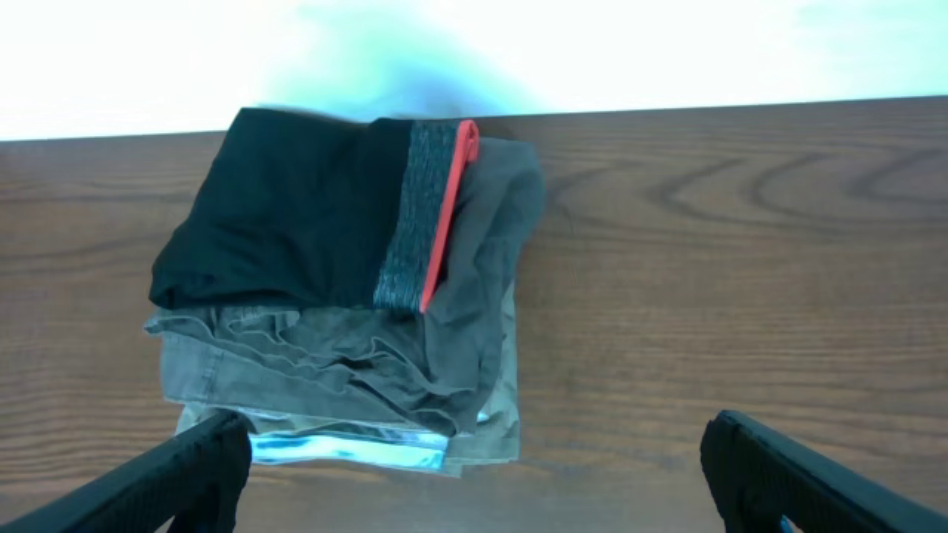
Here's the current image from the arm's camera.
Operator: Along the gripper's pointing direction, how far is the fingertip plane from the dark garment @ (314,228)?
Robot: 29.1 cm forward.
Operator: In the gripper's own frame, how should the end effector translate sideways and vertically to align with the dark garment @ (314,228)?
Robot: It's 13.2 cm to the left and 7.1 cm down.
